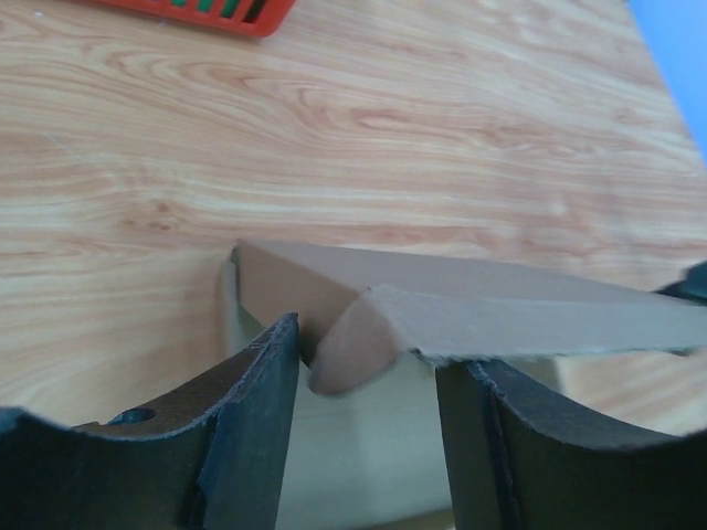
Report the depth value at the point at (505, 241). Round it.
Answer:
37 centimeters
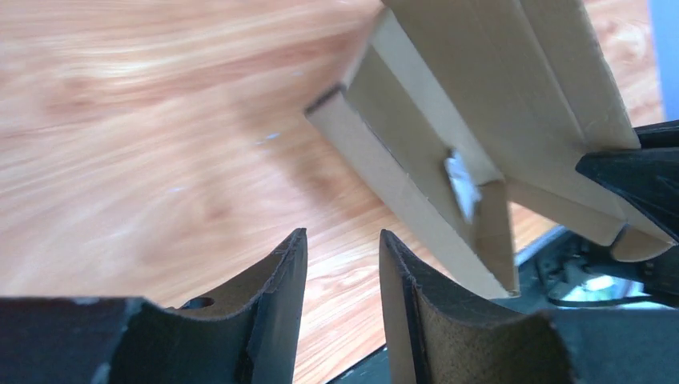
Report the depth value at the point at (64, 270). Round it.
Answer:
21 centimeters
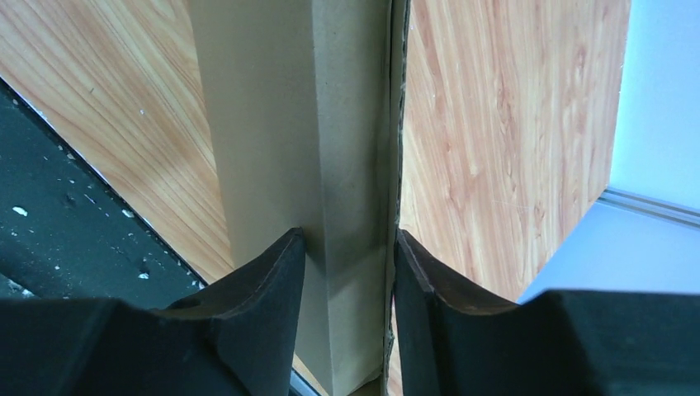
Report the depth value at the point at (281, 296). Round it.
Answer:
10 centimeters
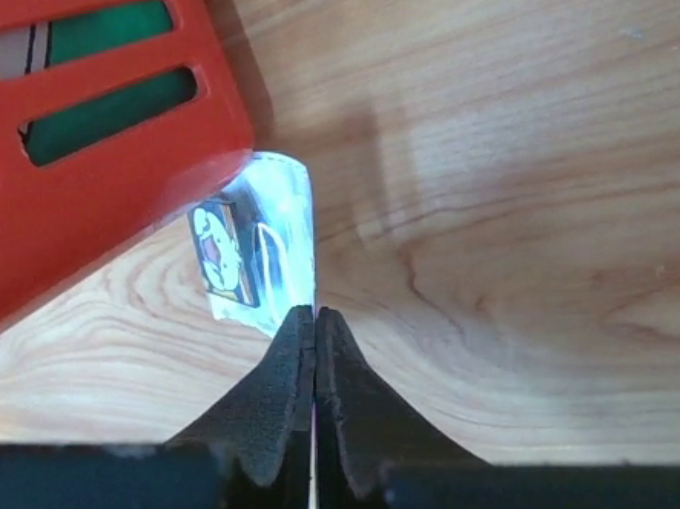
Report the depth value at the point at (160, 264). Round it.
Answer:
20 centimeters
